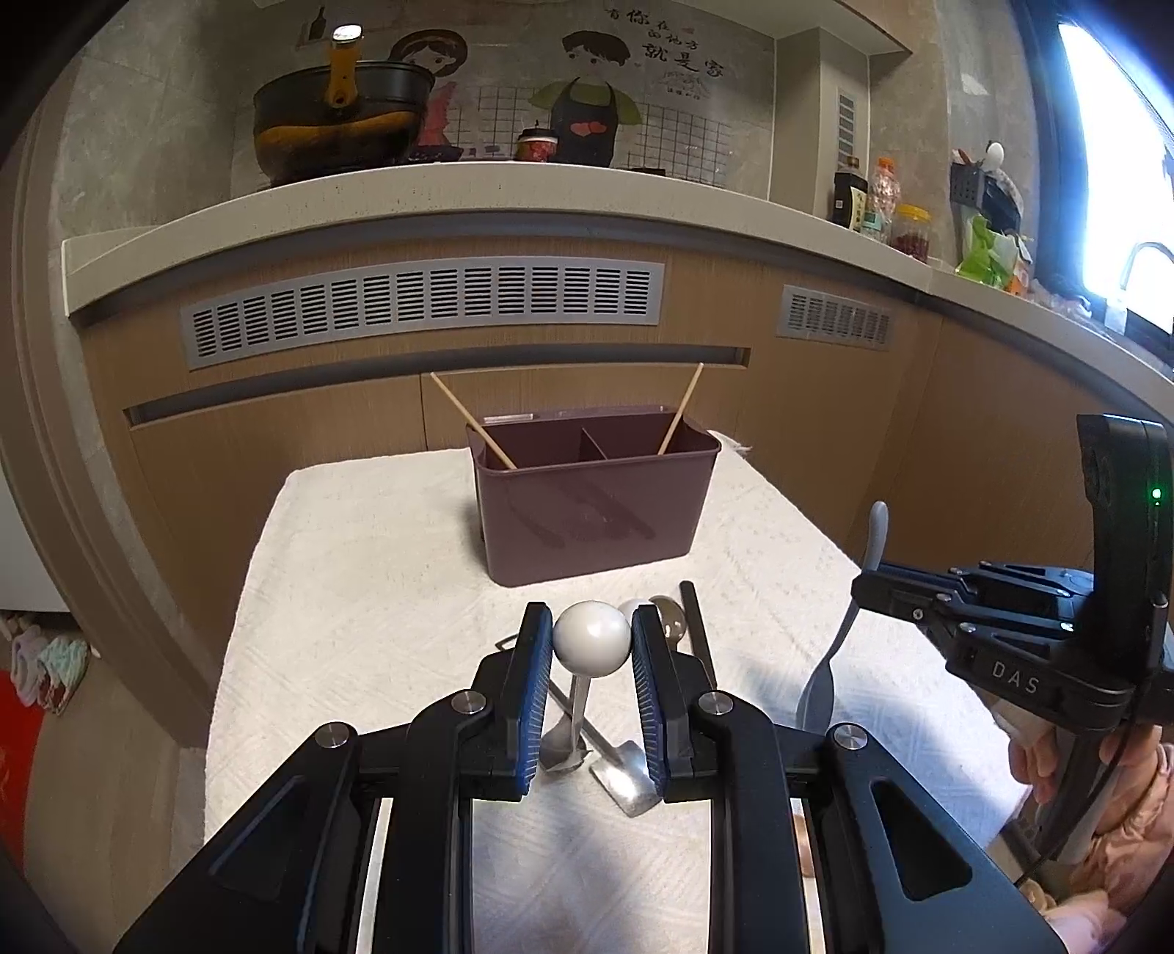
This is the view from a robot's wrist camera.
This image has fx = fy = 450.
Starting from the centre of the picture, which direction leads away from the white textured cloth at column 373, row 610, left or right?

Right.

Does moving the white textured cloth at column 373, row 610 to the image centre require increasing its x-coordinate?

Yes.

